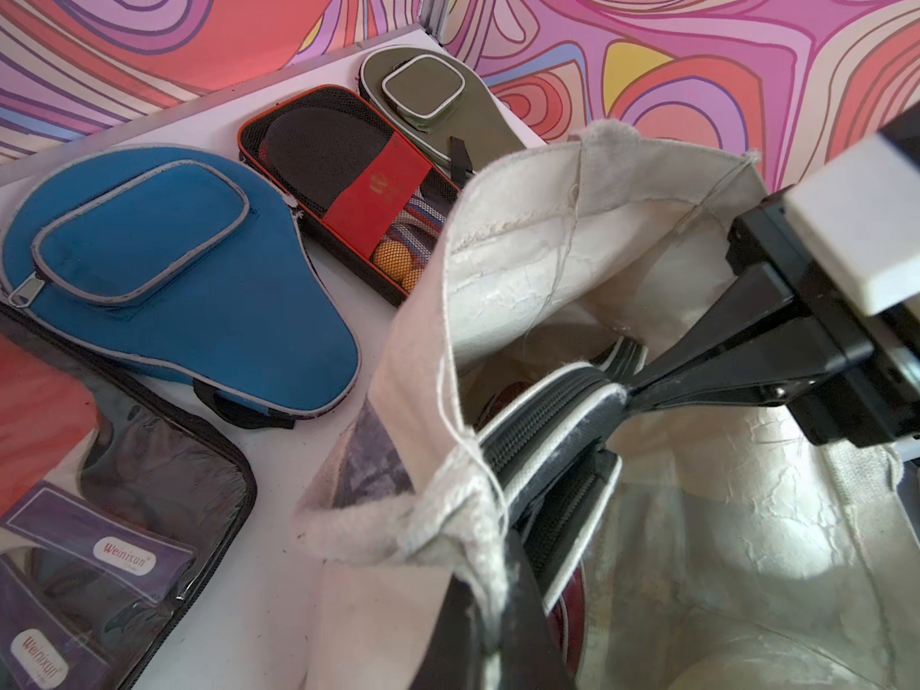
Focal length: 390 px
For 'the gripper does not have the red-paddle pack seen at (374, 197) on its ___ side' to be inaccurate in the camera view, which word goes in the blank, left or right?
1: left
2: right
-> 1
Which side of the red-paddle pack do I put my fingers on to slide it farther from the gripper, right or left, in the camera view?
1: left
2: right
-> 2
